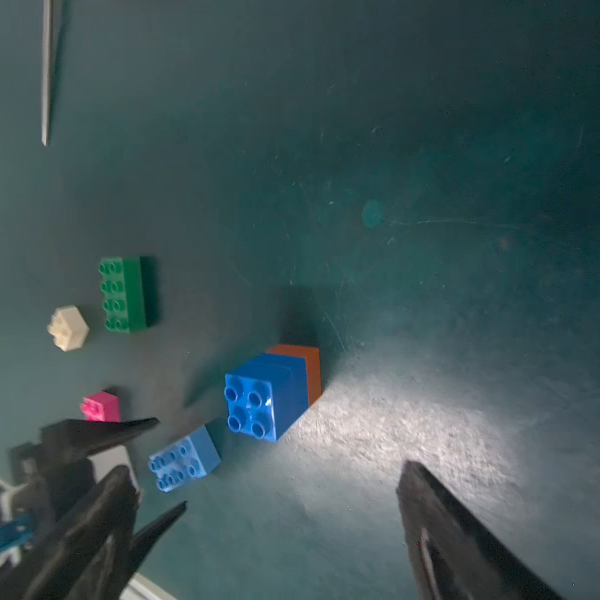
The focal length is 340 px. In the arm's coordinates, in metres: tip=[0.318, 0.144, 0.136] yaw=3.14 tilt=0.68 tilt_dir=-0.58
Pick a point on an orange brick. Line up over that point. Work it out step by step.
Orange brick: pixel (306, 353)
Spot straight below the gripper: (382, 364)
Offset right in the image ≈ -0.045 m
Offset up in the image ≈ 0.001 m
Image right, in the arm's axes = (cos(yaw), sin(yaw)) = (cos(3.14), sin(3.14)) = (-1.000, 0.002)
Image up, in the arm's axes = (-sin(yaw), cos(yaw)) = (-0.002, -1.000)
Move = offset right × image right + offset up × image up = -0.045 × (-1.000, 0.002) + 0.001 × (-0.002, -1.000) = (0.045, -0.001) m
Goal = tip + move = (0.318, 0.144) + (0.045, -0.001) = (0.363, 0.143) m
Length of the move = √(0.045² + (-0.001)²) = 0.045 m
Lined up before moving (within 0.02 m)? 0.045 ≥ 0.02, so no
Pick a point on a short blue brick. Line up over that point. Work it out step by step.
Short blue brick: pixel (189, 459)
Spot straight below the gripper: (382, 364)
Offset right in the image ≈ -0.148 m
Offset up in the image ≈ -0.100 m
Image right, in the arm's axes = (cos(yaw), sin(yaw)) = (cos(3.14), sin(3.14)) = (-1.000, 0.002)
Image up, in the arm's axes = (-sin(yaw), cos(yaw)) = (-0.002, -1.000)
Move = offset right × image right + offset up × image up = -0.148 × (-1.000, 0.002) + (-0.100) × (-0.002, -1.000) = (0.148, 0.100) m
Goal = tip + move = (0.318, 0.144) + (0.148, 0.100) = (0.466, 0.244) m
Length of the move = √(0.148² + 0.100²) = 0.179 m
Lined up before moving (within 0.02 m)? 0.179 ≥ 0.02, so no
